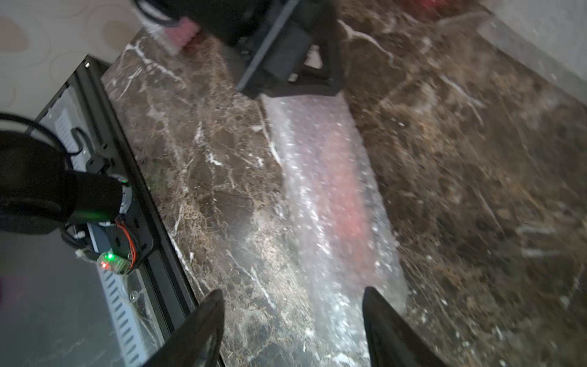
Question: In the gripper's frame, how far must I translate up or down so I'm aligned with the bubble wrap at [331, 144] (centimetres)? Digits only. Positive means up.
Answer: 3.7

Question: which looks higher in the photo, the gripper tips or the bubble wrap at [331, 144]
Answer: The bubble wrap at [331, 144]

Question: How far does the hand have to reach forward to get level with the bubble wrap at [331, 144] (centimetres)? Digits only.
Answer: 10.7

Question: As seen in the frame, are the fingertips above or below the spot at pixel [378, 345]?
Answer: Above

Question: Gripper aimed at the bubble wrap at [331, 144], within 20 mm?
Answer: No

